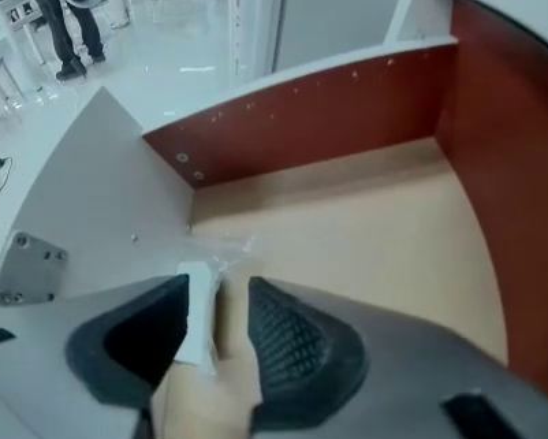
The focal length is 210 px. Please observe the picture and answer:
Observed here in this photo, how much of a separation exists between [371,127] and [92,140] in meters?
0.216

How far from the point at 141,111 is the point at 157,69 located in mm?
510

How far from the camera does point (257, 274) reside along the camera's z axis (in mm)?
182

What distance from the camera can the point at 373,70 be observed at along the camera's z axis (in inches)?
4.26

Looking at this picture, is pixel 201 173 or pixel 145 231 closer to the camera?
pixel 145 231

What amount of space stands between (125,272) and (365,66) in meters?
0.225

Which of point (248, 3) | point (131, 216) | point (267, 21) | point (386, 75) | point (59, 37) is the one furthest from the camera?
point (59, 37)

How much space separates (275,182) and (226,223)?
0.208ft

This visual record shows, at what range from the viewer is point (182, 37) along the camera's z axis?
50.11 inches

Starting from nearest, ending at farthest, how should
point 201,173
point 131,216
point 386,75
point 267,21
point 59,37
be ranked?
point 386,75 → point 131,216 → point 201,173 → point 267,21 → point 59,37

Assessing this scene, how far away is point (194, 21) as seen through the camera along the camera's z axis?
1517mm

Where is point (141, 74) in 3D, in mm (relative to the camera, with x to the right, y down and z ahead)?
(-859, -959, 955)

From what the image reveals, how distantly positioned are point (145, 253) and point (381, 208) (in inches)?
7.94

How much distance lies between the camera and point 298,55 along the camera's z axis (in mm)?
373

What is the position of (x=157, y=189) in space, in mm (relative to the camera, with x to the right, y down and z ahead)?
(-106, -25, 167)

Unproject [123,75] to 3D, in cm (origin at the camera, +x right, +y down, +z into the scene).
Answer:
(-100.0, -96.5, 92.6)

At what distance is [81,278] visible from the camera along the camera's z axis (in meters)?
0.102

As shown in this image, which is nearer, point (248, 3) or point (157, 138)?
point (157, 138)

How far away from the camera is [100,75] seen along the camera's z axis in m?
0.890

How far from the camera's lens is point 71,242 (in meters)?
0.094

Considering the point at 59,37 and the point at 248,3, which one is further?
the point at 59,37

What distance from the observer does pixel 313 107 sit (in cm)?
13.1

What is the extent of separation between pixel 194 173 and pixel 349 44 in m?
0.462
